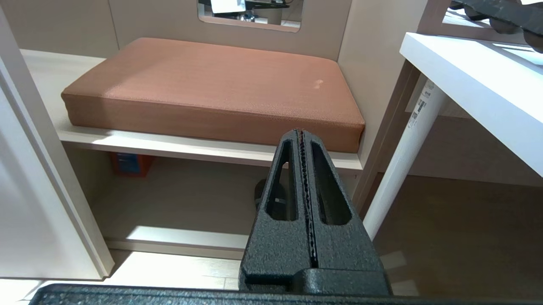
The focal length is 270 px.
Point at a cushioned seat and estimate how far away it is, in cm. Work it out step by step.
Position in the image: (212, 84)
Endpoints: (79, 78), (356, 106)
Size in the image = sqrt((356 - 79)^2 + (106 - 78)^2) = 278 px
Real size: about 64.7 cm
Depth = focal length * real size / size in the image = 270 * 64.7 / 278 = 62.8 cm
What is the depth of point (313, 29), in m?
0.884
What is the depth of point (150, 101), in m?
0.579
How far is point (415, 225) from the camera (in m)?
1.014
